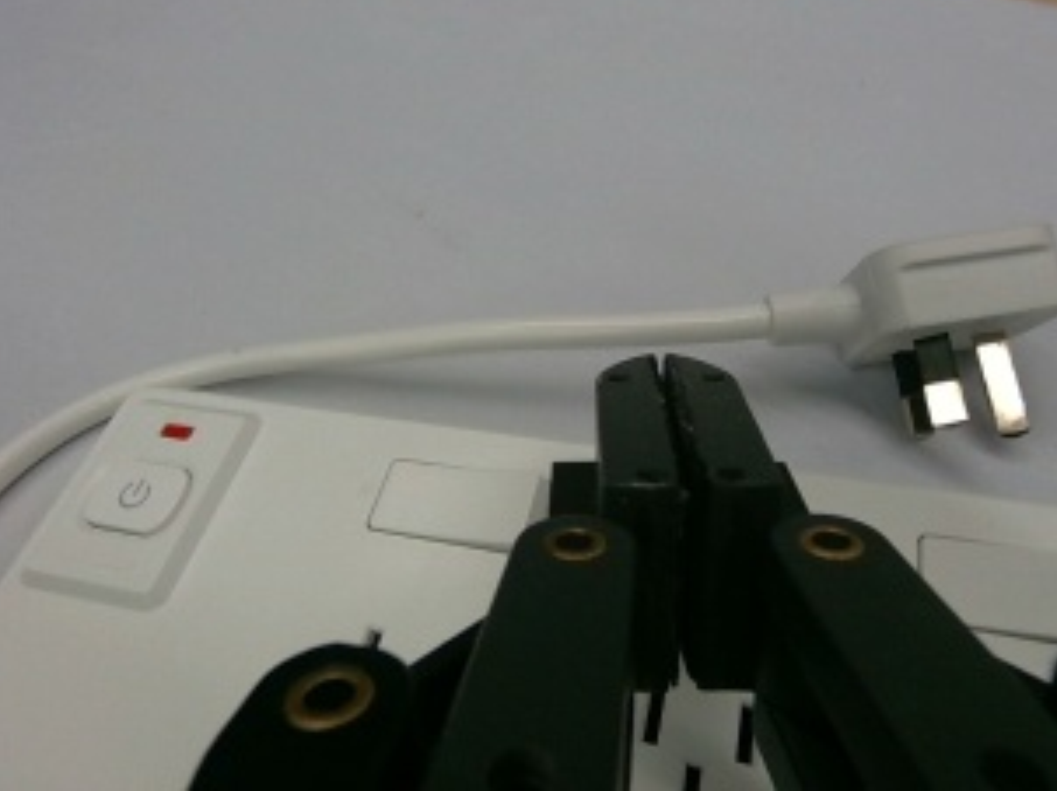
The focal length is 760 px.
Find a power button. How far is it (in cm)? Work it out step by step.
Location: (138, 491)
Edge pixels: (131, 534), (142, 465)
Size in pixels = √((142 - 131)² + (534 - 465)²) = 70 px
Real size ≈ 1.3 cm
Distance from the camera = focal length · real size / size in pixels = 760 · 1.3 / 70 = 14.1 cm
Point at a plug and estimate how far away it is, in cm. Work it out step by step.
Location: (936, 295)
Edge pixels: (910, 241), (934, 429)
Size in pixels = √((934 - 910)² + (429 - 241)²) = 190 px
Real size ≈ 3.5 cm
Distance from the camera = focal length · real size / size in pixels = 760 · 3.5 / 190 = 14.0 cm
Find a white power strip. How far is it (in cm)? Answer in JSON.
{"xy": [264, 530], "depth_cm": 12.8}
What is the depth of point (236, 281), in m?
0.204
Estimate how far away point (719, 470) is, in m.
0.079
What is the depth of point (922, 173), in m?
0.201
